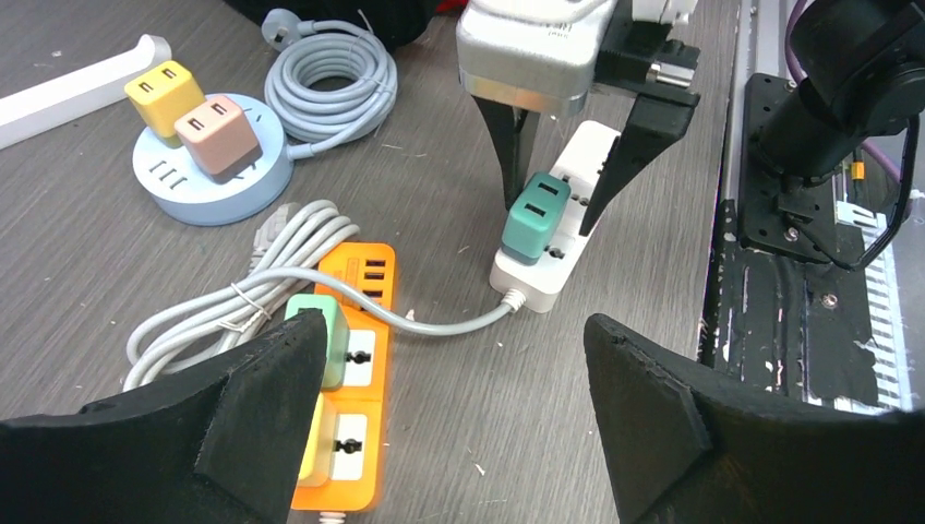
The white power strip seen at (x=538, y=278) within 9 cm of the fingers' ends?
No
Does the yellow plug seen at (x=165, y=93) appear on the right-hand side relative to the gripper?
No
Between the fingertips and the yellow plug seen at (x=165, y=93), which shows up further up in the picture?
The yellow plug seen at (x=165, y=93)
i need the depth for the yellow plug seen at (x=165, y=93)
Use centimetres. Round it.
31
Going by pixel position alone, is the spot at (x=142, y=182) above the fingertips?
Yes
